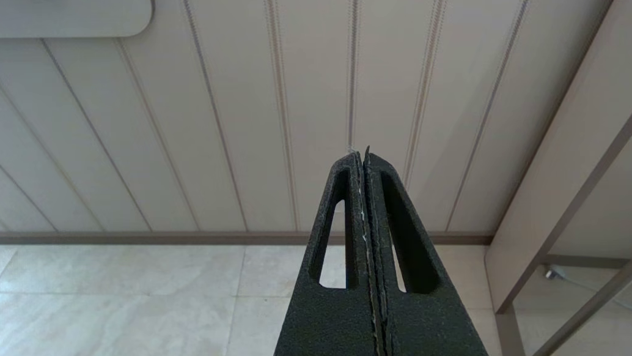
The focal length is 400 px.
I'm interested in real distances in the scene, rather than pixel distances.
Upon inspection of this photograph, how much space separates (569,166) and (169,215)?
0.825 metres

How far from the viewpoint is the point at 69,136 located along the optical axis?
78.1cm

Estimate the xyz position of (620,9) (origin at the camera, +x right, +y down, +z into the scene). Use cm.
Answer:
(40.6, -22.4, 52.1)

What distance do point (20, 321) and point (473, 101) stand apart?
106.8 cm

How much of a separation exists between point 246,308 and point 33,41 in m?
0.639

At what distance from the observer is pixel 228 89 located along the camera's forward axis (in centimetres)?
69.9

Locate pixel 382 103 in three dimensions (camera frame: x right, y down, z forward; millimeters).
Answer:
(119, -132, 710)

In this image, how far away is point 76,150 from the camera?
0.804m

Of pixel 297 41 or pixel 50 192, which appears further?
pixel 50 192

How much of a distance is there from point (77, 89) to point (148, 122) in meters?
0.123

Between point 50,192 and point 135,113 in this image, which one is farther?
point 50,192

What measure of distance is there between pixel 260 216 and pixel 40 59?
518mm

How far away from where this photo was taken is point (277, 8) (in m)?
0.594

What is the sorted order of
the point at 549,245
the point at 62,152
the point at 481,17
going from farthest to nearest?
the point at 62,152
the point at 549,245
the point at 481,17

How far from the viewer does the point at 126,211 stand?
3.105ft

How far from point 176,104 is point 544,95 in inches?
25.48

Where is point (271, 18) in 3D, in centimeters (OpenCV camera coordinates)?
(-6.6, -24.0, 60.5)

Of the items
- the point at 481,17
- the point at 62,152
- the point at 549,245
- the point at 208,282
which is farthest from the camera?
the point at 208,282

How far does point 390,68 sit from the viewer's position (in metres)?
0.658

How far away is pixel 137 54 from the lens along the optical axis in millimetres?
654

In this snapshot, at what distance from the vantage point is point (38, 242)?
103.3cm

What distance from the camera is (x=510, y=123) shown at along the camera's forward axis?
0.727 metres

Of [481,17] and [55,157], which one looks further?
[55,157]
